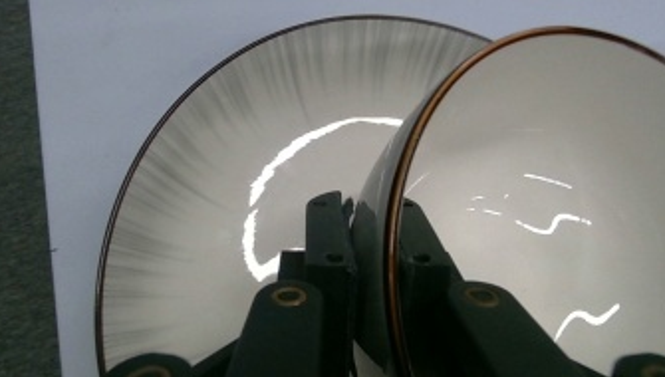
Q: Please report the distance between the lens and point 257,125. In millimeters, please. Reply in plain English.
A: Depth: 147 mm.
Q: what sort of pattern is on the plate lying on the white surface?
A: it has soft grey streaks running inward from the rim.
Q: In this image, which is closer: point 261,171 or point 22,314? Reply in plain English.
A: Pretty sure it's point 261,171.
Q: How much farther from the viewer is the plate @ 223,165 than point 130,191 (millimeters)? Reply in plain English.
A: Roughly 21 mm farther from the camera.
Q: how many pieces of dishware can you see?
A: two
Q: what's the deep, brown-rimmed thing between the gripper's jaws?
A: bowl
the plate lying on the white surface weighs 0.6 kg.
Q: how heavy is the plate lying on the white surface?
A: 0.6 kg
